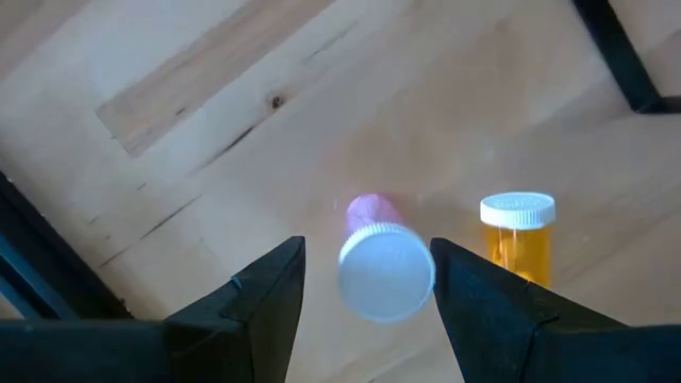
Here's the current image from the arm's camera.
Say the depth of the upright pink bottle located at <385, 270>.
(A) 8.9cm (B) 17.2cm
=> A
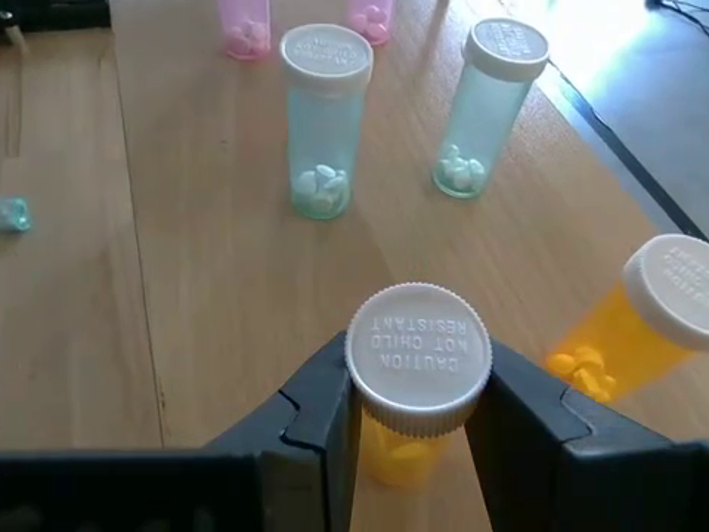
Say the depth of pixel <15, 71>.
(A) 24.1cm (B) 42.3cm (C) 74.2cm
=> B
